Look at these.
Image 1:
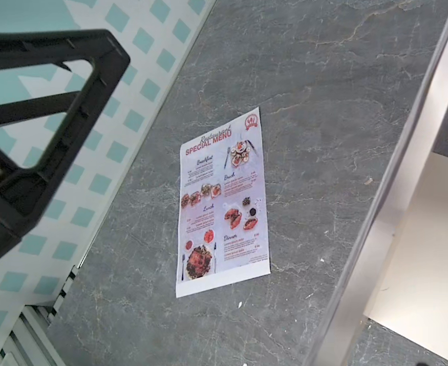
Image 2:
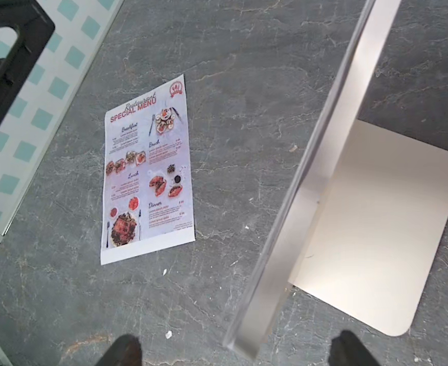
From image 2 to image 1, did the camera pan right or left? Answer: left
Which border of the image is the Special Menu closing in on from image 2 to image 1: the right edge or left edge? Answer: right edge
